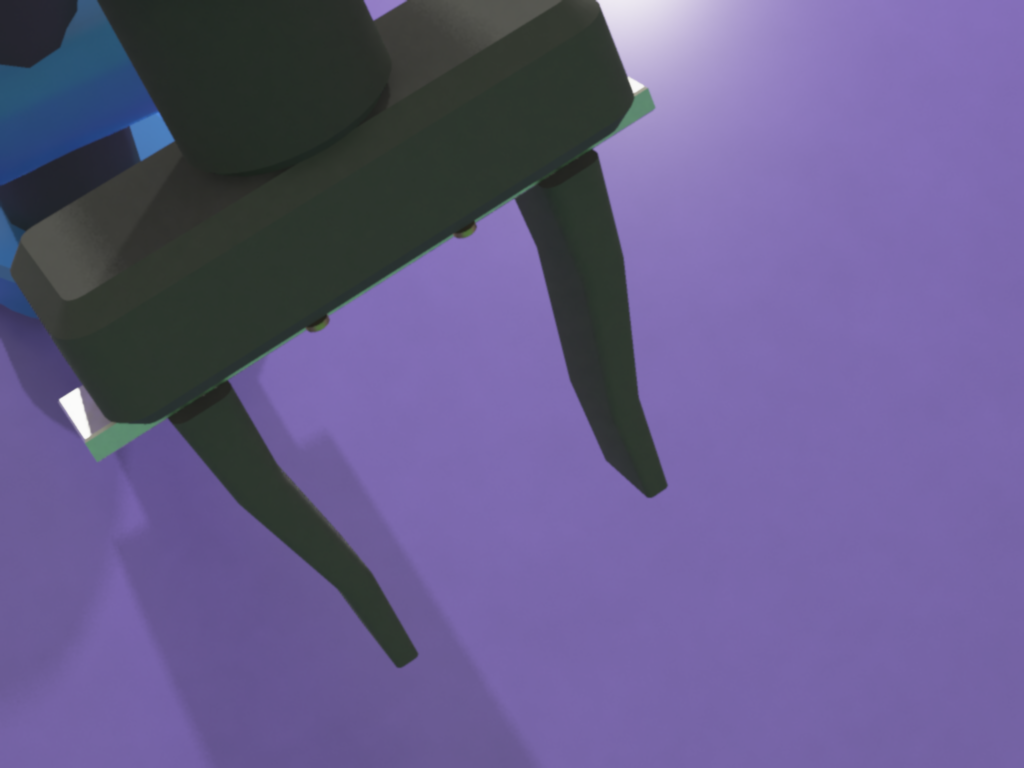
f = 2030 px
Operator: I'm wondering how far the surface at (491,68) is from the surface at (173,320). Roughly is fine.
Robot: 75 mm.
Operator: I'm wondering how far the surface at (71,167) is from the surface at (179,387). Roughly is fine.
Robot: 535 mm.
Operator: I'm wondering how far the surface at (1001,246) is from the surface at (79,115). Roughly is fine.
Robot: 419 mm.
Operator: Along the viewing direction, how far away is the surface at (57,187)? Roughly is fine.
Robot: 890 mm.
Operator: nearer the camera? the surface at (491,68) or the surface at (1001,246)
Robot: The surface at (491,68).
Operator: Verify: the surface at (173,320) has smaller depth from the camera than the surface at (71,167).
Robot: Yep.
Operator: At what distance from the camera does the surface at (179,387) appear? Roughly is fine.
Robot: 372 mm.
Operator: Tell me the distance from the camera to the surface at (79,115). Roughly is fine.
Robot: 847 mm.
